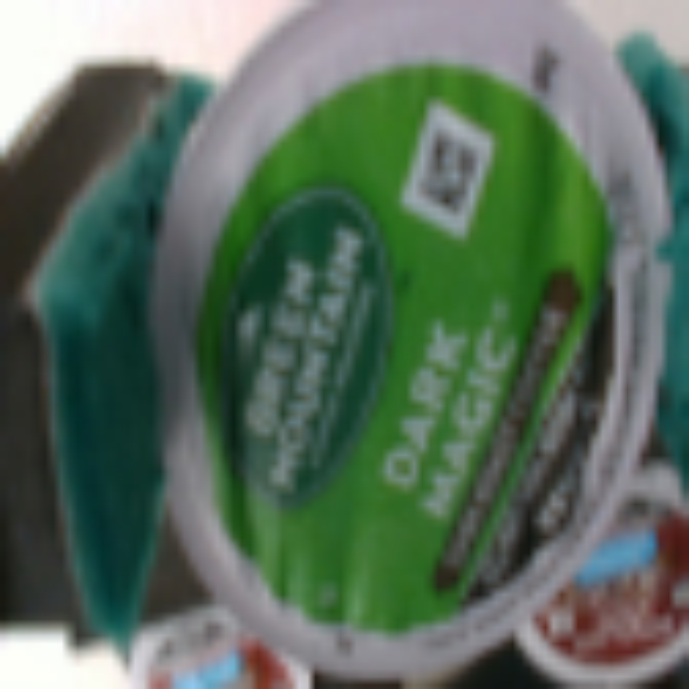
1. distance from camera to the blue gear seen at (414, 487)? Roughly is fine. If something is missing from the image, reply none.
none
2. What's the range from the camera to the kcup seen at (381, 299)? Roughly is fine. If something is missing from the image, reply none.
0.10 meters.
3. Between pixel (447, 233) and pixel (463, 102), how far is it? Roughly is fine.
0.02 meters.
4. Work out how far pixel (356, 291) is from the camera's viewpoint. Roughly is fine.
0.10 meters.
